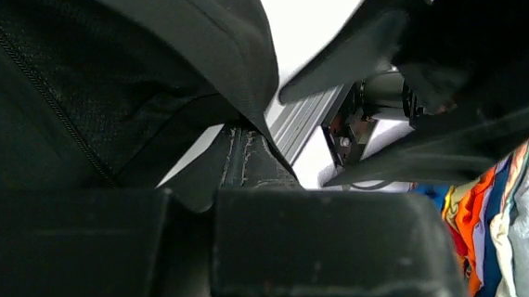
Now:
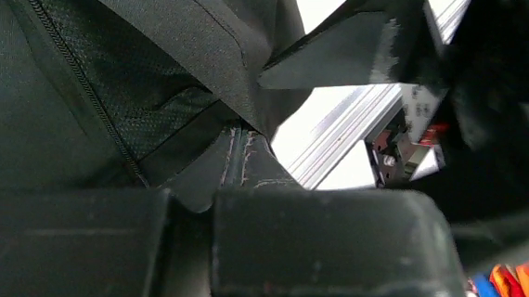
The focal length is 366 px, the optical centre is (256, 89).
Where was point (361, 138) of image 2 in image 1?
[318, 124]
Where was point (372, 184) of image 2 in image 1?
[331, 165]
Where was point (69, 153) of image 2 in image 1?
[41, 178]
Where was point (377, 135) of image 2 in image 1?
[332, 119]
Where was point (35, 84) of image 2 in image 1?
out of view
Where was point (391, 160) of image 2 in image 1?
[346, 141]
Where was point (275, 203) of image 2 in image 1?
on the gripper
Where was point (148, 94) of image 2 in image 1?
[117, 105]
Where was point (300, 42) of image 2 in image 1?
moved
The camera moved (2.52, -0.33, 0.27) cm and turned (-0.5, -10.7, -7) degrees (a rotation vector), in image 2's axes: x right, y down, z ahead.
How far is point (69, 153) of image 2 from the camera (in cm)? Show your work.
Same point in image 1: (41, 178)
Lens distortion: small
With the camera's turn undone = (41, 178) rotated by (0.5, 10.7, 7) degrees = (117, 147)
Parallax in x = 117 − 69 = 48 px
Pixels from centre = 117 − 256 = -139 px
Depth = (focal length × move right − pixels from centre × move ahead) / parallax = (366 × 2.52 − (-139) × 0.27) / 48 = (922.32 − (-37.53)) / 48 = 959.85 / 48 = 20.0 cm
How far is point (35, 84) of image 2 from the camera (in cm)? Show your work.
Same point in image 1: out of view, so can't triangulate
Depth by eye ≈ 18.7 cm
